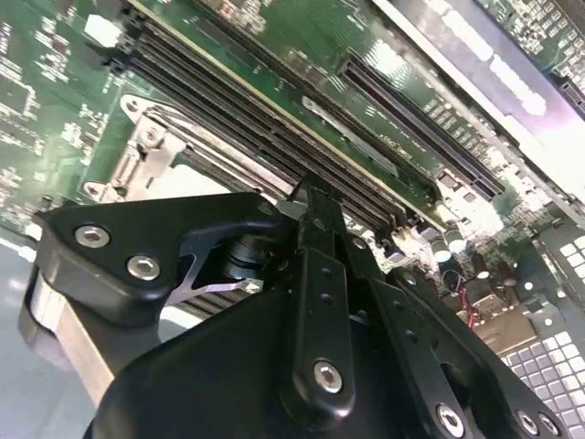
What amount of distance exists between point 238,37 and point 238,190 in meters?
0.067

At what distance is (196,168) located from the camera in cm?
16.6

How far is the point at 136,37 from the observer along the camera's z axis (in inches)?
5.13

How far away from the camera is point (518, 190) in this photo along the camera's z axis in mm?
167

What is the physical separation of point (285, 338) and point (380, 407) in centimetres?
2.3

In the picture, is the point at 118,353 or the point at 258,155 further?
the point at 258,155

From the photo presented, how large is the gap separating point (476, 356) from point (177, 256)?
0.081 m

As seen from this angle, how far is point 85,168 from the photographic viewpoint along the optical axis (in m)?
0.178

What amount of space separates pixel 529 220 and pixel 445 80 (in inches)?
5.48

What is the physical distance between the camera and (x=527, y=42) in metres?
0.128

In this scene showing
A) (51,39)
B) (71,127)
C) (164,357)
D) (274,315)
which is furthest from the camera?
(71,127)

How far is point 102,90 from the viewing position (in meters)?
0.152

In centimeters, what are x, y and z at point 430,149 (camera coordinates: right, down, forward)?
(5.8, -2.8, 15.0)

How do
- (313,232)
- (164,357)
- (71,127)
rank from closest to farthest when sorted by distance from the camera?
(164,357) < (313,232) < (71,127)

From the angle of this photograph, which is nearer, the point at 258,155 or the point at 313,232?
the point at 313,232

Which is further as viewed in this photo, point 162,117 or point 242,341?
point 162,117

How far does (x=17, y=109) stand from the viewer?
0.527ft

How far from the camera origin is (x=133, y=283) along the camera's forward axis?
69 millimetres

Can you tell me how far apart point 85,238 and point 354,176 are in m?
0.121

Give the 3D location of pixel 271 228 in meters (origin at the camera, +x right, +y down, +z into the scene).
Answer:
(-0.006, 0.003, 0.112)

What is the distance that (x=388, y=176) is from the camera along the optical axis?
164 millimetres

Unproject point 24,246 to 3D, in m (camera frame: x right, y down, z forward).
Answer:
(-0.157, 0.017, 0.210)

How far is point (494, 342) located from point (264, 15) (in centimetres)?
19.3
